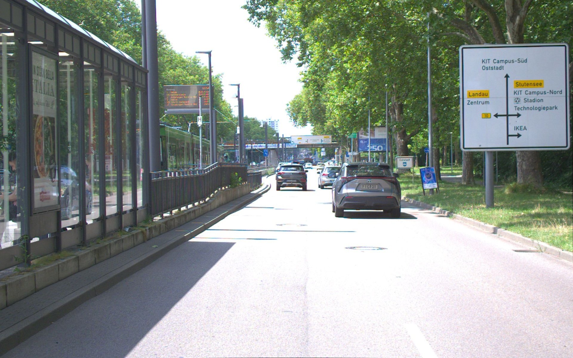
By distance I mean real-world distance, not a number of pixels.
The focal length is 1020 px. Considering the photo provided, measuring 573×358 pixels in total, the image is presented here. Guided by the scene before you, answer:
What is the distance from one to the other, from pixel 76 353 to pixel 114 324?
1443 mm

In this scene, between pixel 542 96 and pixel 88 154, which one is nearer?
pixel 88 154

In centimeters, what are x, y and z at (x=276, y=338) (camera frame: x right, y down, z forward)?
(-7, 140, 887)

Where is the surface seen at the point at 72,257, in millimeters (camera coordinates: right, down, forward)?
(-2517, 975, 12132)

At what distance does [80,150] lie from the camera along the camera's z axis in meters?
13.1

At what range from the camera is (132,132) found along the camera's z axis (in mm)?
16941

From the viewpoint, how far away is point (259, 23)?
4000 cm

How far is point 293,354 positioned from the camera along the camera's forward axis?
8.19m

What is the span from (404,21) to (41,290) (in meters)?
36.0

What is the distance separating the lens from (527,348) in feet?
28.1

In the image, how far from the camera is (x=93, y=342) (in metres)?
8.49

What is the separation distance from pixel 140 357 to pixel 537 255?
35.6ft

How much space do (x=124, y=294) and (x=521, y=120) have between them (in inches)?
853

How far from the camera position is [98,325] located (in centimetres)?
937

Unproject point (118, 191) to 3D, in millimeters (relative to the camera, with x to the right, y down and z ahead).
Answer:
(-2538, 246, 15620)

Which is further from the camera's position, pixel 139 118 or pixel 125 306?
pixel 139 118

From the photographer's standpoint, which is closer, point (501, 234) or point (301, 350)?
point (301, 350)

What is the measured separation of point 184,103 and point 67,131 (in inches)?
891

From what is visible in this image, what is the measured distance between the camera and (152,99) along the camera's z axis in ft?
62.9

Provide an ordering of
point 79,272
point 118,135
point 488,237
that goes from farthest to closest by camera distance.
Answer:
point 488,237 > point 118,135 > point 79,272

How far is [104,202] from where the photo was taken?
15.4 metres

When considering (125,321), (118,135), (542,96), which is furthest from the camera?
(542,96)

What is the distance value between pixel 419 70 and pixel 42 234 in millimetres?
36720
